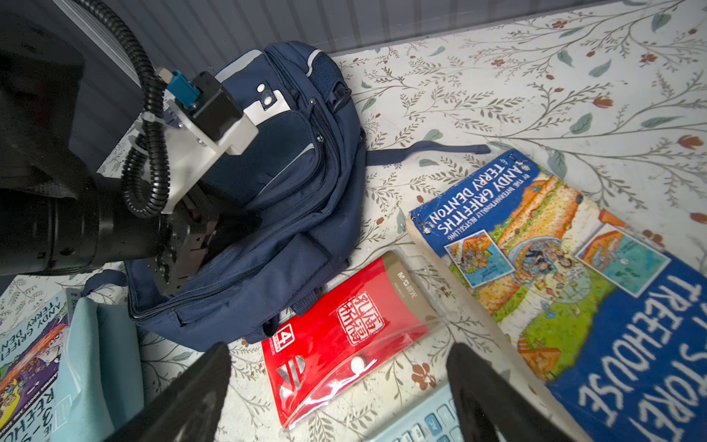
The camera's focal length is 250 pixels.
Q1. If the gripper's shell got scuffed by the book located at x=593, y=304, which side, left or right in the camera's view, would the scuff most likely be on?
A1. Right

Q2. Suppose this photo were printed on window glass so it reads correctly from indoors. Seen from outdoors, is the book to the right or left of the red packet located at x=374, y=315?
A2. Left

